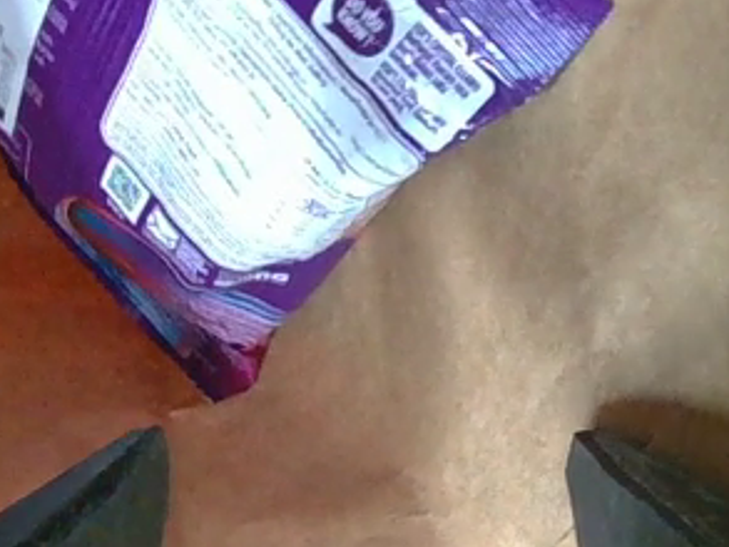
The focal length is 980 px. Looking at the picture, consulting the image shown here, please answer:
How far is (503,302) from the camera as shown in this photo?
165mm

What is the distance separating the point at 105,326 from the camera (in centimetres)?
27.5

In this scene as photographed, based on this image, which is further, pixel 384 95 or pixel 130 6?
pixel 130 6

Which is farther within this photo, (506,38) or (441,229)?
(441,229)

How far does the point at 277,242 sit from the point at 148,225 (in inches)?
1.48

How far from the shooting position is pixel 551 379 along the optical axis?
0.158 metres

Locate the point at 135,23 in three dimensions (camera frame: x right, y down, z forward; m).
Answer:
(-0.044, -0.048, 0.192)

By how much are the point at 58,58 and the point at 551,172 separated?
4.56 inches

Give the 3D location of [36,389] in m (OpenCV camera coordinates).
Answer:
(-0.087, 0.031, 0.259)

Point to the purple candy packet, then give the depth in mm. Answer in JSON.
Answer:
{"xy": [242, 21], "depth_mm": 173}

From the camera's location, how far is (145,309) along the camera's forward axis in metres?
0.257

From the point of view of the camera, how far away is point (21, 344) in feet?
0.877

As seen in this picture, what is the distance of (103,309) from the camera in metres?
0.279

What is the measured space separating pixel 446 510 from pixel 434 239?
5.5cm

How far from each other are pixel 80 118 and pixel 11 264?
8.8 centimetres

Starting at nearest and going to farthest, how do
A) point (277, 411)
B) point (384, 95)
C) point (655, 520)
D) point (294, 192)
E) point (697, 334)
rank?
point (655, 520) < point (697, 334) < point (384, 95) < point (294, 192) < point (277, 411)

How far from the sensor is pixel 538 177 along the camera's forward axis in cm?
15.1

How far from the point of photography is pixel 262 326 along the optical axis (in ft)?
0.776
